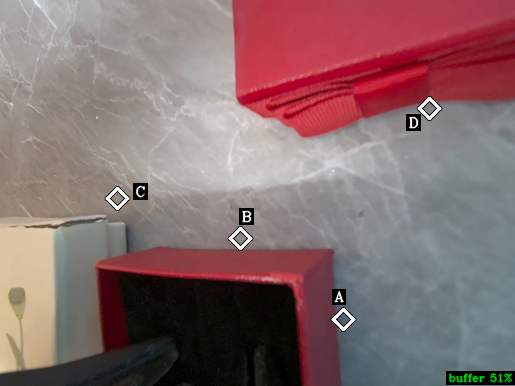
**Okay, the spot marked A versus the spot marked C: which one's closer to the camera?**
the spot marked A

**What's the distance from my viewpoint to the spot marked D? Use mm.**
80 mm

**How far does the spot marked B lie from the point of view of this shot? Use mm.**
110 mm

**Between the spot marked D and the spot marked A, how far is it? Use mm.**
65 mm

